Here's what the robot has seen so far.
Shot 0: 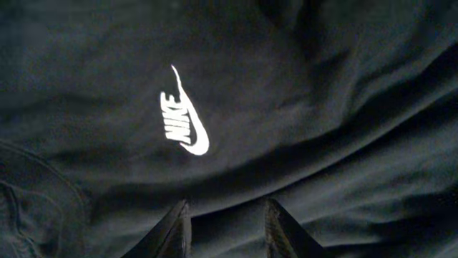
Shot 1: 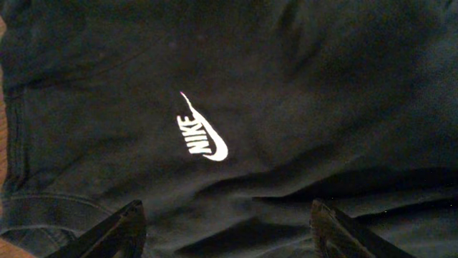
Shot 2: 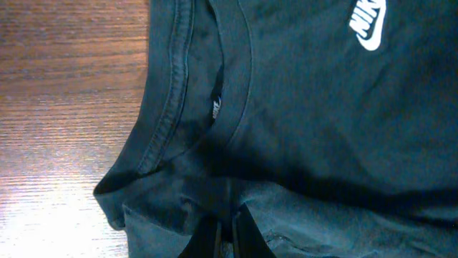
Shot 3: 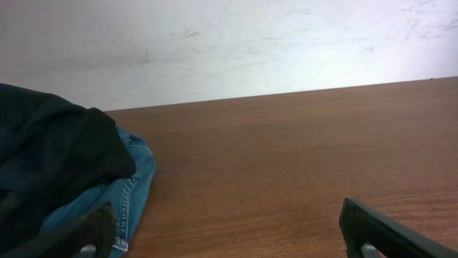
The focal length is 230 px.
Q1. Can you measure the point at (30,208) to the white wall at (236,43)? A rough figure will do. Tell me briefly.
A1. I get 49 cm.

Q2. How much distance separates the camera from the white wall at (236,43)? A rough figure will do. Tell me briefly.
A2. I'd say 56 cm.

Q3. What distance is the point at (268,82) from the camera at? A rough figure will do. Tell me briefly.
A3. Around 62 cm.

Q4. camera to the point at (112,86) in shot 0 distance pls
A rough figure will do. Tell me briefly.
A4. About 13 cm.

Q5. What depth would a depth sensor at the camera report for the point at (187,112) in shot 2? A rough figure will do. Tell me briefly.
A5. 14 cm.

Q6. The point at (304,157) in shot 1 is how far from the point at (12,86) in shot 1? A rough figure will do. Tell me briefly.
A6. approx 21 cm

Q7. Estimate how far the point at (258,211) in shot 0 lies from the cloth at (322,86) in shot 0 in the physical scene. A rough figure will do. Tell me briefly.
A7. Approximately 9 cm.

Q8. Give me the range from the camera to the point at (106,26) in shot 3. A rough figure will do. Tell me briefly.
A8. About 52 cm from the camera.

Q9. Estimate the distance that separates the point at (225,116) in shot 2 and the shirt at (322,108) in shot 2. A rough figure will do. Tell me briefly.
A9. Looks like 6 cm.

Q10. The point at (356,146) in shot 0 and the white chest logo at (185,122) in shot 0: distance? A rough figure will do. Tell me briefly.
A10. I get 11 cm.

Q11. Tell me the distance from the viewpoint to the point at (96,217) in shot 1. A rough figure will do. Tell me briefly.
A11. About 16 cm.

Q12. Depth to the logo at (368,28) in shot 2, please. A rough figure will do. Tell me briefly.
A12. About 15 cm.

